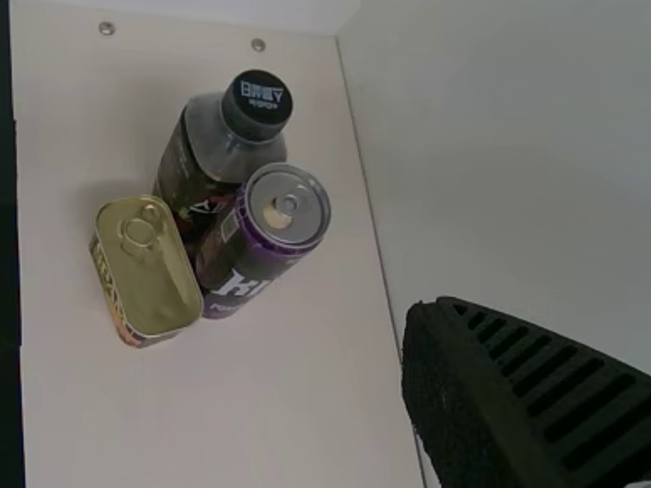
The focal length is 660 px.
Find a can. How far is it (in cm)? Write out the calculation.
Location: (277, 218)
Endpoints: (225, 213), (283, 271)
Apparent size = √((283 − 225)² + (271 − 213)²) = 82 px
Actual size ≈ 4.9 cm
Distance = focal length × actual size ÷ apparent size = 660 × 4.9 ÷ 82 = 39.4 cm
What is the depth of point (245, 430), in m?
0.488
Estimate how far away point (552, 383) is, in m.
0.085
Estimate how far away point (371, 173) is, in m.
0.596
